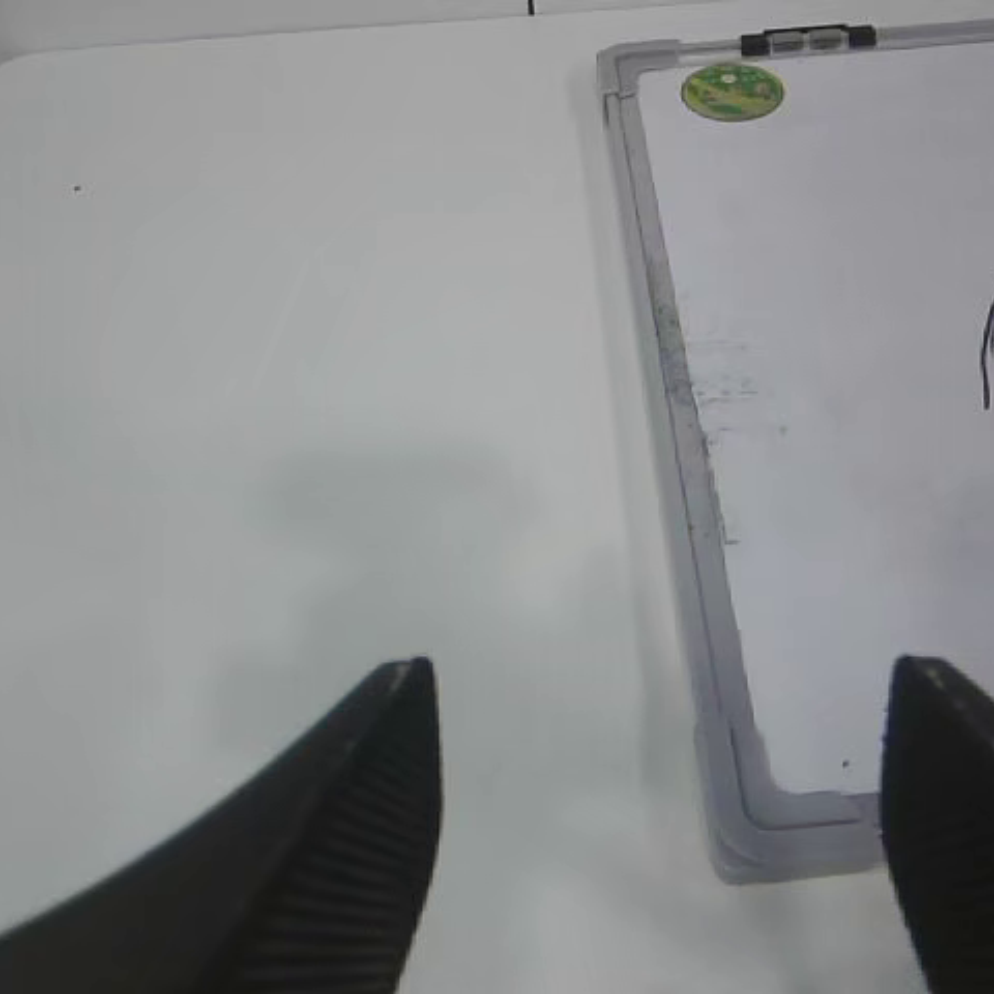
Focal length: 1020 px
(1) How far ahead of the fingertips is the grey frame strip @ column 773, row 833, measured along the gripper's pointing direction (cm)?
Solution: 13.9cm or so.
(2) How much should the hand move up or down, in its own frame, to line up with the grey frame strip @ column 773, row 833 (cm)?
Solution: Move 13.5cm down.
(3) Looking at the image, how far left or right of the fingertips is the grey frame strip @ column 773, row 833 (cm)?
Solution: That's 3.5cm to the right.
